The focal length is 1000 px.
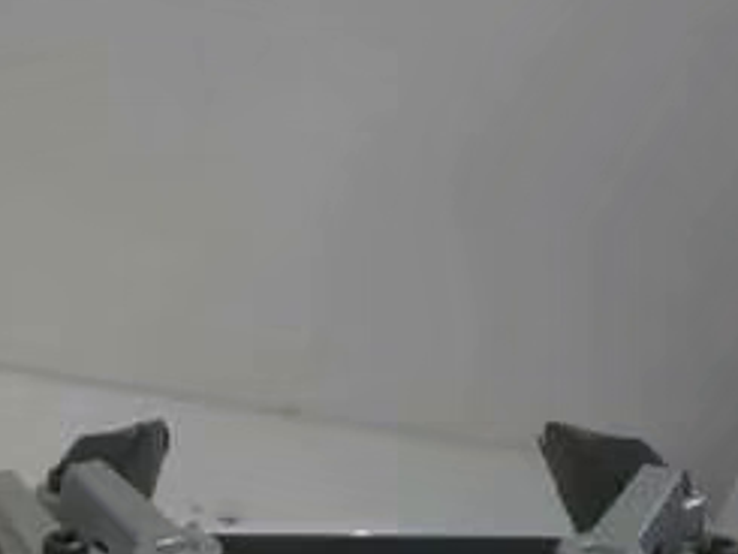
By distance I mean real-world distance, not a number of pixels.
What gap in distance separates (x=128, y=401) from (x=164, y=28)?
241 millimetres

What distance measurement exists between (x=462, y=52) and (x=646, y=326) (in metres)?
0.211

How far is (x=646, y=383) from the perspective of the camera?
661 mm

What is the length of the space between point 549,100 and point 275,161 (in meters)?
0.174

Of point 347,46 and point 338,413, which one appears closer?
point 347,46

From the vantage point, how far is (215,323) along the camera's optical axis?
655mm

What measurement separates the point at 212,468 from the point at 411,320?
161 mm

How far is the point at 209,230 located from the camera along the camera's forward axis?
63.9 cm

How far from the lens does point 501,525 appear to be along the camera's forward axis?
0.571m

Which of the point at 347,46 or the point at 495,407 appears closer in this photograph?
the point at 347,46

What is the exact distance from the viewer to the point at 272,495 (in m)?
0.559

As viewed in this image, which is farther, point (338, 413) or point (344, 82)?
point (338, 413)

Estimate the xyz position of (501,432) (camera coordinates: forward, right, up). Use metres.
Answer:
(0.675, 0.087, -0.102)

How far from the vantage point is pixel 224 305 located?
0.652 meters

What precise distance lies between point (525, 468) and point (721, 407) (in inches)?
5.25

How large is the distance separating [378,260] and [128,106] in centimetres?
18.7

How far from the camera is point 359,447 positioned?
2.109 ft

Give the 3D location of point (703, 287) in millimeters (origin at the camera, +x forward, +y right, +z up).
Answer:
(644, 210, -6)

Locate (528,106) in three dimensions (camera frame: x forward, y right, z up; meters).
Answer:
(0.616, 0.097, 0.105)

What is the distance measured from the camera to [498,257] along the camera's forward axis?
2.102 ft

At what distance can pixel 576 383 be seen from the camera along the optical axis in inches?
26.07
